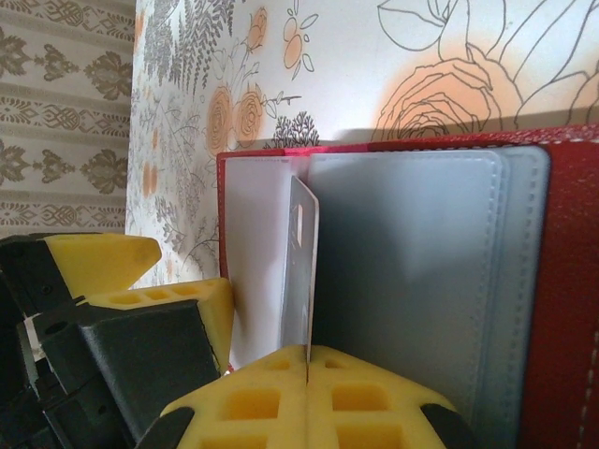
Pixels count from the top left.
Q1. From this vantage point, how far off is the spot at pixel 274,120?
[A] 9.6 cm
[B] 14.9 cm
A1. B

Q2. Depth check: which is nearer the camera, the spot at pixel 401,329 or the spot at pixel 577,107?
[A] the spot at pixel 401,329
[B] the spot at pixel 577,107
A2. B

Q3. Measure how far the spot at pixel 423,395 and the spot at pixel 564,61 are from each other.
[A] 46.4 cm
[B] 6.3 cm
[C] 12.3 cm
[D] 23.9 cm
A3. B

Q4. How do the spot at pixel 364,279 and the spot at pixel 211,165 compare, which is closer to the camera?
[A] the spot at pixel 364,279
[B] the spot at pixel 211,165
A4. A

Q5. So how far away from us is the spot at pixel 564,61 in this picture?
[A] 13.4 cm
[B] 6.2 cm
[C] 2.9 cm
A5. B

